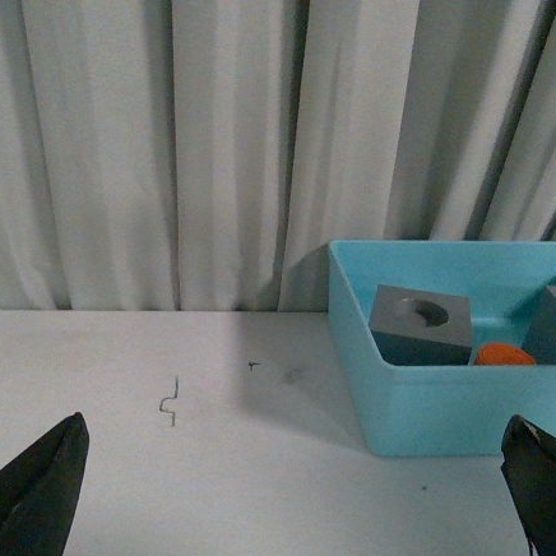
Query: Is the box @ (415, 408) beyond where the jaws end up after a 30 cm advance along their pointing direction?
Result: no
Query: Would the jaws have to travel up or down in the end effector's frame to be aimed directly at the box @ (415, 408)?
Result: down
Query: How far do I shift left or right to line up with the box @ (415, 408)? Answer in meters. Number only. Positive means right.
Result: 0.129
